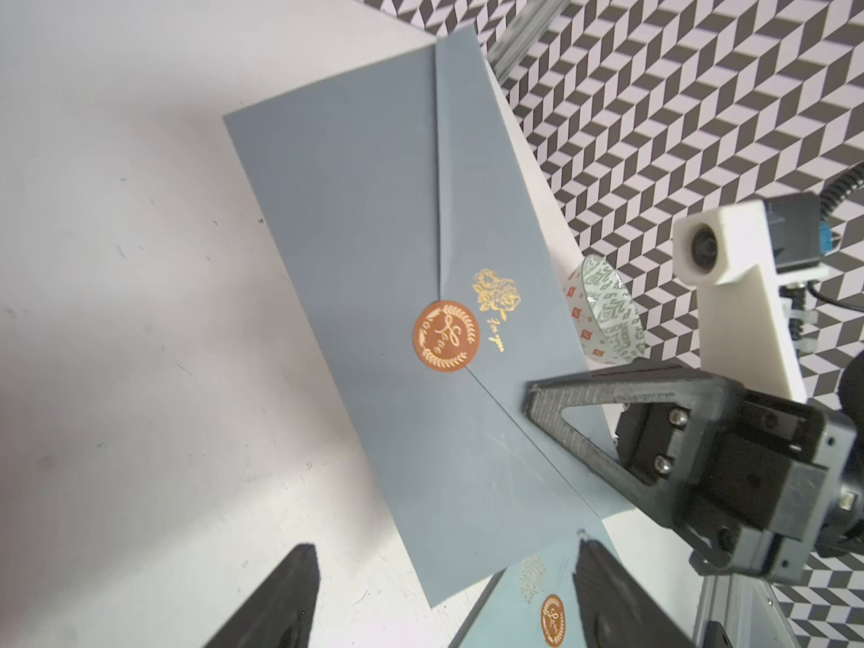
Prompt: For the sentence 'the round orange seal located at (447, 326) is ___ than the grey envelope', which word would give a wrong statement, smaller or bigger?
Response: Bigger.

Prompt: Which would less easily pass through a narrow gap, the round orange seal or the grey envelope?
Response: The grey envelope.

